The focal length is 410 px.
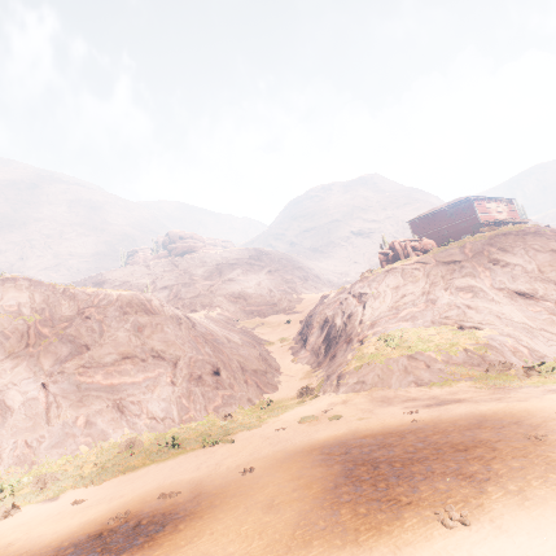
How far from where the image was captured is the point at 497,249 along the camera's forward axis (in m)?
31.1

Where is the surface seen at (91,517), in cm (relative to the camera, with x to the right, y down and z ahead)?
(-560, 703, 1266)

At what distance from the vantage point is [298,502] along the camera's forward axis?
11099 millimetres

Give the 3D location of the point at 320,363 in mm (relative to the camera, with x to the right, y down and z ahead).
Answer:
(2970, 6198, 32478)

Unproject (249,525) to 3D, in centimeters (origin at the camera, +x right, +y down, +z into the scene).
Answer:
(-74, 560, 1022)

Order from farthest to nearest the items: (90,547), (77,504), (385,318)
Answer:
1. (385,318)
2. (77,504)
3. (90,547)

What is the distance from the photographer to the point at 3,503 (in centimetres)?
1572

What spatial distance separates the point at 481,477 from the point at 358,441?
17.5ft

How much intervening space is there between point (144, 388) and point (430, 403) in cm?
1561

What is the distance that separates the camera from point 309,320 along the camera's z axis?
41589 millimetres

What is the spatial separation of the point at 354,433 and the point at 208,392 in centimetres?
1211

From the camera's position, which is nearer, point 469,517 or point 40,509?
point 469,517

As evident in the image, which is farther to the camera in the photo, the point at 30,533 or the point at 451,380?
the point at 451,380

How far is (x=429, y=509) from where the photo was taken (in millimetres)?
9531

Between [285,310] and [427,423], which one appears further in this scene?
[285,310]

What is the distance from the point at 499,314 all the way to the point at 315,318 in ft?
54.0

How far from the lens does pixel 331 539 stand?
8.97 m

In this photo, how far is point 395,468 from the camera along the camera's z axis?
482 inches

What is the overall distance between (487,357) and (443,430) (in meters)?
8.93

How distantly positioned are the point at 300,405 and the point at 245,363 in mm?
7242

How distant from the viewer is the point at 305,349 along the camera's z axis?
1485 inches

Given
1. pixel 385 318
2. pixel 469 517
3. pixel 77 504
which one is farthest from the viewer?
pixel 385 318

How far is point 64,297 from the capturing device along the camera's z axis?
101 ft
